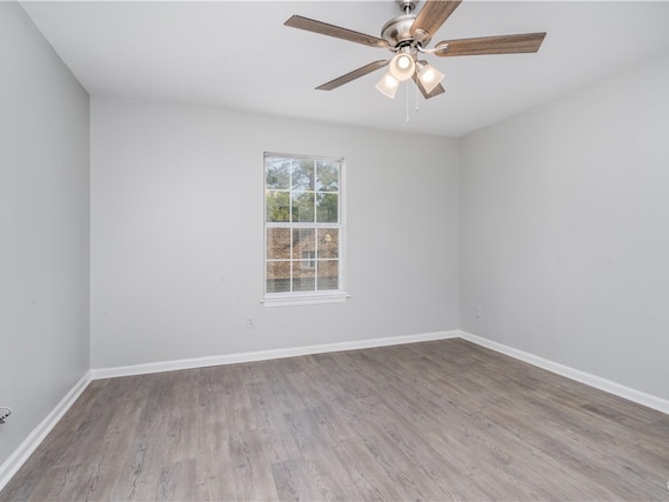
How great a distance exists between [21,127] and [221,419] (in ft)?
7.16

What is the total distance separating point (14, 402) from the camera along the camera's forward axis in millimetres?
2009

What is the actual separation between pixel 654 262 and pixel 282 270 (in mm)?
3292

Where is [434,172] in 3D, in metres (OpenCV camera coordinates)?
(1.28, -1.01, 4.54)

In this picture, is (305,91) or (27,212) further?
(305,91)

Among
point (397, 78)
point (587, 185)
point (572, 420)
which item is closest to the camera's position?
point (397, 78)

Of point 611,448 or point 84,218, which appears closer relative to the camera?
point 611,448

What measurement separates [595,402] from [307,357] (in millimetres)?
2582

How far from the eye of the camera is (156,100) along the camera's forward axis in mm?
3436

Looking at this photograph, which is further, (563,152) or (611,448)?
(563,152)

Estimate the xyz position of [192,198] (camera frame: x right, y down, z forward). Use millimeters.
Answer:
(-1410, -527, 3608)

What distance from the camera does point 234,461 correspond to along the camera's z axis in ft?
6.73

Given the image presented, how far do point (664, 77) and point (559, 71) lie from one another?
684 mm

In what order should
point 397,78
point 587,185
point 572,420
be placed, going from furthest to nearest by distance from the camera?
1. point 587,185
2. point 572,420
3. point 397,78

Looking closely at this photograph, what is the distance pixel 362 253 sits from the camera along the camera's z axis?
423cm

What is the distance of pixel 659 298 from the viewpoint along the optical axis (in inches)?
101

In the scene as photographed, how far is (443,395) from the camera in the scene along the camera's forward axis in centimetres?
288

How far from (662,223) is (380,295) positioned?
2.66 m

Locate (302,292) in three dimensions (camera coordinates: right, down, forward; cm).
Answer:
(-36, 47, 412)

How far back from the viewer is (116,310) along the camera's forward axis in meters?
3.41

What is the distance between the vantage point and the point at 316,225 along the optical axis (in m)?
4.15

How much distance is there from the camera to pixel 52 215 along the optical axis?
2.52 meters

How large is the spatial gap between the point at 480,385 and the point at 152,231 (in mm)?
3340
